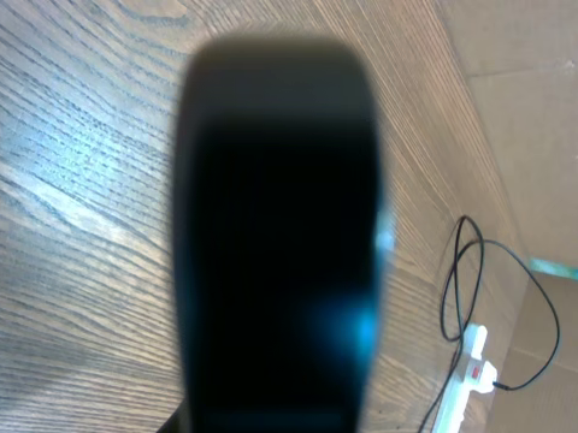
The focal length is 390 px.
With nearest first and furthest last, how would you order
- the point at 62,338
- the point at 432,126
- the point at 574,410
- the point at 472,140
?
1. the point at 62,338
2. the point at 432,126
3. the point at 472,140
4. the point at 574,410

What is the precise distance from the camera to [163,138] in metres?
0.223

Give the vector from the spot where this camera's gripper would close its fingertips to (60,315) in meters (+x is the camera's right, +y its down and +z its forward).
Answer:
(-0.111, 0.018, 0.099)

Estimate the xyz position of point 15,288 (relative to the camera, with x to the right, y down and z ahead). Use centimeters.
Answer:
(-13.0, 3.4, 17.7)

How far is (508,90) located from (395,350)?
1.222 ft

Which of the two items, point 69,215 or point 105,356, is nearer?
point 69,215

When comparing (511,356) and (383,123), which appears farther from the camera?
(511,356)

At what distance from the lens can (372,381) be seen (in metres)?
0.470

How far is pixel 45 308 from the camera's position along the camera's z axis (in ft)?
0.616

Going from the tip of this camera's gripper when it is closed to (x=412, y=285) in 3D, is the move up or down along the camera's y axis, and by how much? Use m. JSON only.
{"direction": "down", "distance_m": 0.055}

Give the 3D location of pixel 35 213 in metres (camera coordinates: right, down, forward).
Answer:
(-0.121, -0.001, 0.178)

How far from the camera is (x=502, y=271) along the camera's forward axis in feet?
2.741

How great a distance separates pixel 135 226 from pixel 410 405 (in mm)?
514

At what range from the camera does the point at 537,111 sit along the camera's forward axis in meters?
0.549

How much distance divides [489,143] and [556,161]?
0.100 metres

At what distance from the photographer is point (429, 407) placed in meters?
0.632

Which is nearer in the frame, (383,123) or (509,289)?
(383,123)

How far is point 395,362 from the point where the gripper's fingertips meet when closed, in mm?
468

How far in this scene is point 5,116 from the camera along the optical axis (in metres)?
0.164

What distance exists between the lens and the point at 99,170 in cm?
19.8

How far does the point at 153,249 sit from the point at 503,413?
103.3cm

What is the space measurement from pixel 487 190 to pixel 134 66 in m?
0.630

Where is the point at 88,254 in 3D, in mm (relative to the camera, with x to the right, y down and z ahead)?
(-106, 20, 200)

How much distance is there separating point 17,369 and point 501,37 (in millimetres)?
549

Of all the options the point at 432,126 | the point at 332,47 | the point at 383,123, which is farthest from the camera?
the point at 432,126

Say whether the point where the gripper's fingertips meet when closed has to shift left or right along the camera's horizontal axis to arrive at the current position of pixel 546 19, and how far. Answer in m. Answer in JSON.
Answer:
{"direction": "right", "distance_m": 0.276}

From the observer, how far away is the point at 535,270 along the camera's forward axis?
1.063m
